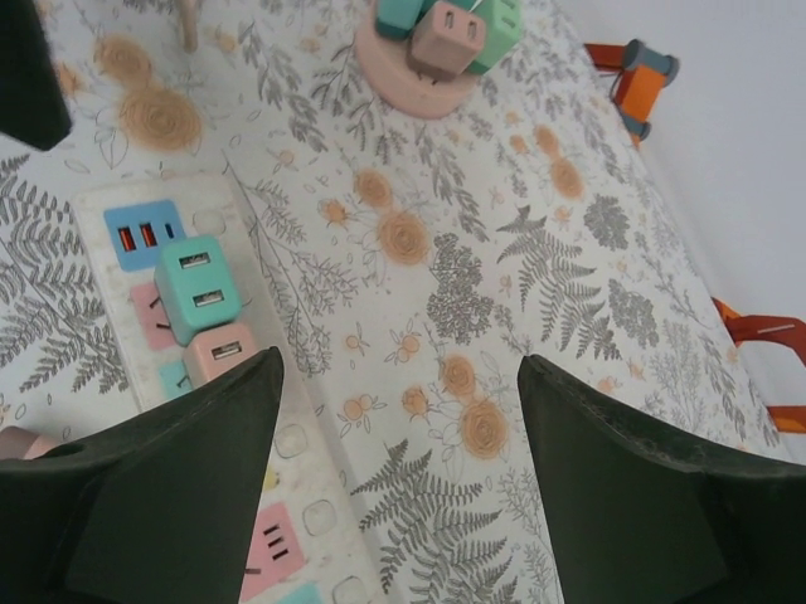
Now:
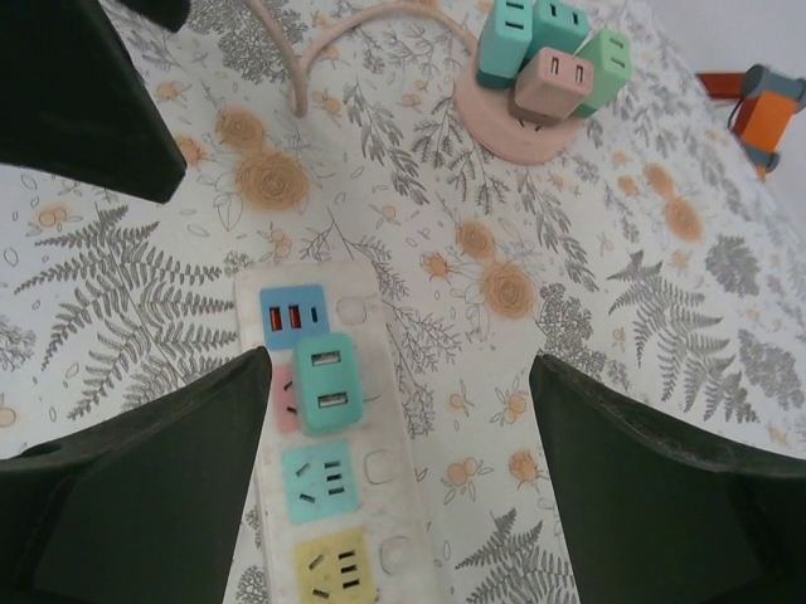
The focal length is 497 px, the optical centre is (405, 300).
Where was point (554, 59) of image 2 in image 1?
[449, 14]
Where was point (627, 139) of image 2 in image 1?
[520, 100]
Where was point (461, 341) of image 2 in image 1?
[358, 285]
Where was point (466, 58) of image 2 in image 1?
[366, 6]
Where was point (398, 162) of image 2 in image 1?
[296, 108]
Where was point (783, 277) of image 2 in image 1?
[648, 234]
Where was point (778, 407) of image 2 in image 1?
[638, 346]
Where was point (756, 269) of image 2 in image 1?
[626, 226]
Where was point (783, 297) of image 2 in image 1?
[647, 252]
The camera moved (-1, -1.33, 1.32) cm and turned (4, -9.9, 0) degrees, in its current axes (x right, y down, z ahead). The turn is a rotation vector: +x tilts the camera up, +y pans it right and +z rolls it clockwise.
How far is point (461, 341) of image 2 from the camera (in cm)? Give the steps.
Match in image 1: (358, 285)
Lens distortion: small
With the camera's turn undone = (358, 285) rotated by (-4, 9.9, 0) degrees = (444, 320)
Parallax in y = 320 - 341 = -21 px
Pixels from centre = 320 - 300 = 20 px
Depth = (focal length × move down - pixels from centre × move ahead) / parallax = (497 × (-1.33) - 20 × 1.32) / (-21) = (-661.01 - 26.4) / (-21) = -687.41 / (-21) = 32.7 cm
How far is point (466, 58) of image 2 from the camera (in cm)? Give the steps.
Match in image 1: (366, 6)
Lens distortion: small
With the camera's turn undone = (366, 6) rotated by (-4, 9.9, 0) degrees = (452, 51)
Parallax in x = 452 - 466 = -14 px
Pixels from centre = 452 - 405 = 47 px
Depth = (focal length × move right - pixels from centre × move ahead) / parallax = (497 × (-1) - 47 × 1.32) / (-14) = (-497 - 62.04) / (-14) = -559.04 / (-14) = 39.9 cm
